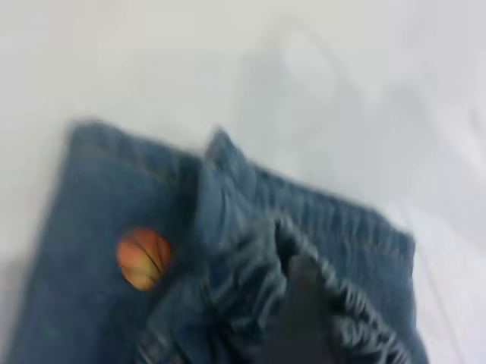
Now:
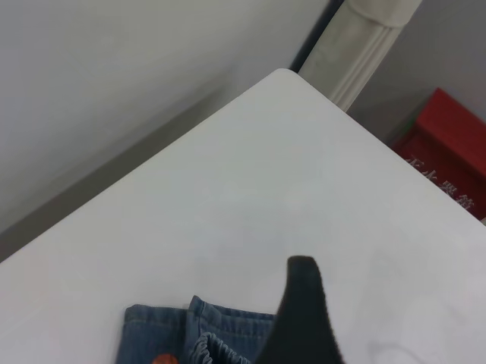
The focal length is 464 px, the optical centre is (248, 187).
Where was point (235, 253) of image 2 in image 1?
[282, 80]
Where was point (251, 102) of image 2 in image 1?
out of view
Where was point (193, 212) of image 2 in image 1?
out of view
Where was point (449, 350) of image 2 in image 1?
out of view
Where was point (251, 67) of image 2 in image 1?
out of view
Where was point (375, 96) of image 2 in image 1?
out of view
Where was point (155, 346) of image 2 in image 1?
[128, 206]
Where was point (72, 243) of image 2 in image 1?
out of view
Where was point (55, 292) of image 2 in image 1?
out of view
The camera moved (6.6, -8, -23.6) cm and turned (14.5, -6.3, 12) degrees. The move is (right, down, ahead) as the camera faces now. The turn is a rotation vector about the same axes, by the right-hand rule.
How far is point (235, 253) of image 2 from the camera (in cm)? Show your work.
Match in image 1: (282, 80)
Lens distortion: small
With the camera's turn undone = (282, 80) rotated by (-14.5, 6.3, -12) degrees = (322, 188)
Shift in x = 322 - 235 = 87 px
Pixels from centre = 322 - 248 = 74 px
Depth = (focal length * move right - pixels from centre * move ahead) / shift = (464 * 6.6 - 74 * (-23.6)) / 87 = (3062.4 - (-1746.4)) / 87 = 4808.8 / 87 = 55.3 cm
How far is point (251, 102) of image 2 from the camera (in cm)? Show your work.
Match in image 1: out of view, so can't triangulate
Estimated depth: about 73.5 cm
